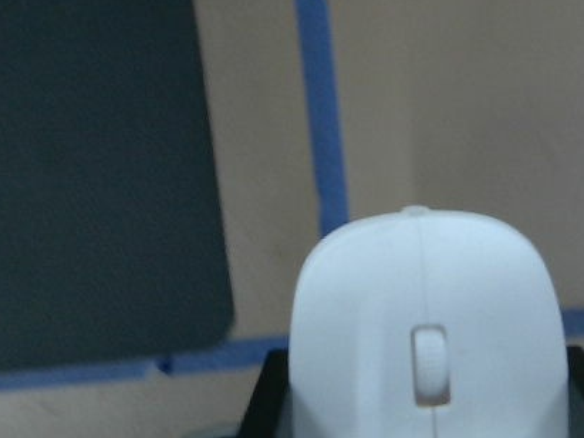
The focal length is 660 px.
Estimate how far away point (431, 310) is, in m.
0.14
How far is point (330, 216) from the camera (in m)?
0.21
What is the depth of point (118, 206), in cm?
20.5
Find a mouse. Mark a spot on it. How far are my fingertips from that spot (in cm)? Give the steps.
Where the fingertips would meet: pixel (423, 380), depth ~ 16.0 cm
Mouse: pixel (426, 370), depth ~ 13.5 cm
Forward = object depth - fingertip depth = 13.5 - 16.0 = -2.5 cm
Right of the fingertips ~ -0.1 cm
Down from the fingertips ~ -1.1 cm
Total distance = sqrt(forward**2 + right**2 + down**2) = sqrt((-2.5)**2 + (-0.1)**2 + (-1.1)**2) = 2.7 cm
